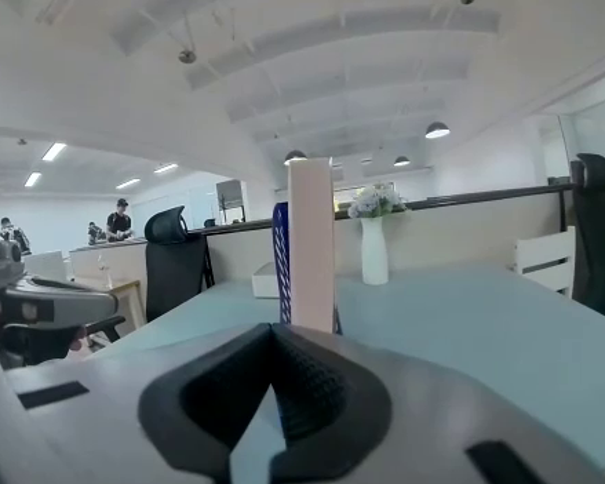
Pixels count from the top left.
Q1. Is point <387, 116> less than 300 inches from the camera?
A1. Yes.

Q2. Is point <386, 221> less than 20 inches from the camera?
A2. No.

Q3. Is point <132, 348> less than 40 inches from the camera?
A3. Yes.

